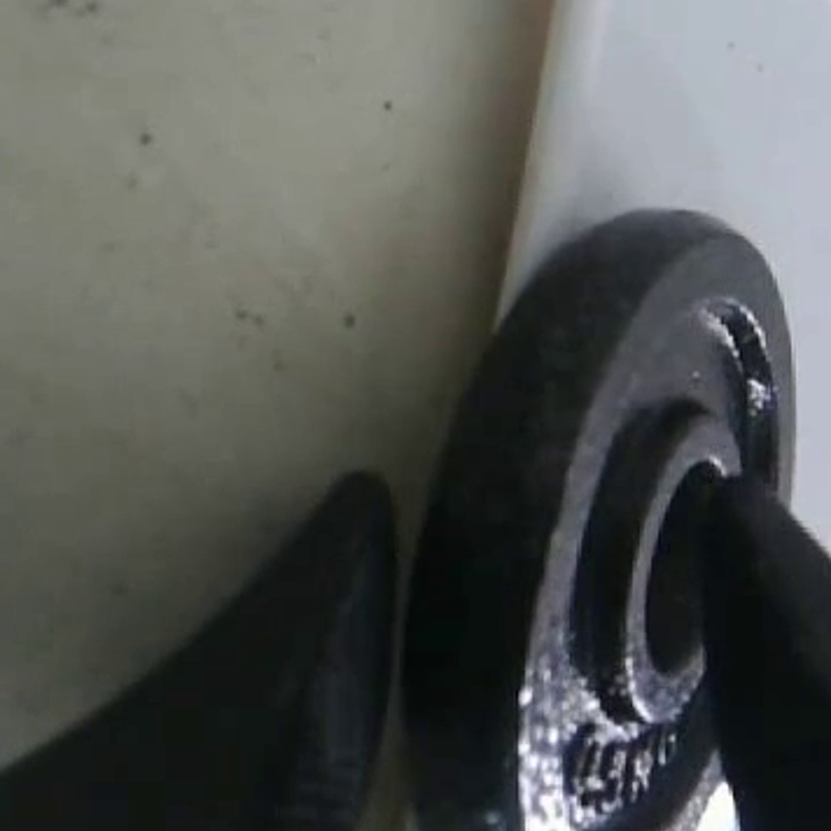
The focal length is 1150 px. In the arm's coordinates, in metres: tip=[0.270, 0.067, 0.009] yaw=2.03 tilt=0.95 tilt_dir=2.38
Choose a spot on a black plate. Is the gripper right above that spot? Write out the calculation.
Black plate: pixel (577, 647)
Where the gripper would land: (549, 547)
Error right in the picture ≈ 0.009 m
Error up in the picture ≈ -0.015 m
Picture right, in the arm's axes = (cos(yaw), sin(yaw)) = (cos(2.03), sin(2.03)) = (-0.443, 0.896)
Picture up, in the arm's axes = (-sin(yaw), cos(yaw)) = (-0.896, -0.443)
Move = error right × picture right + error up × picture up = 0.009 × (-0.443, 0.896) + (-0.015) × (-0.896, -0.443) = (0.009, 0.015) m
Goal = tip + move = (0.270, 0.067) + (0.009, 0.015) = (0.279, 0.082) m
Distance to move = √(0.009² + 0.015²) = 0.017 m
Lined up (within 0.02 m)? 0.017 < 0.02, so yes
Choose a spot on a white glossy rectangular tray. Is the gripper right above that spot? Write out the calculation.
White glossy rectangular tray: pixel (811, 131)
Where the gripper would land: (549, 547)
Error right in the picture ≈ 0.118 m
Error up in the picture ≈ 0.047 m
Picture right, in the arm's axes = (cos(yaw), sin(yaw)) = (cos(2.03), sin(2.03)) = (-0.443, 0.896)
Picture up, in the arm's axes = (-sin(yaw), cos(yaw)) = (-0.896, -0.443)
Move = error right × picture right + error up × picture up = 0.118 × (-0.443, 0.896) + 0.047 × (-0.896, -0.443) = (-0.094, 0.085) m
Goal = tip + move = (0.270, 0.067) + (-0.094, 0.085) = (0.176, 0.152) m
Distance to move = √((-0.094)² + 0.085²) = 0.127 m
Lined up (within 0.02 m)? 0.127 ≥ 0.02, so no
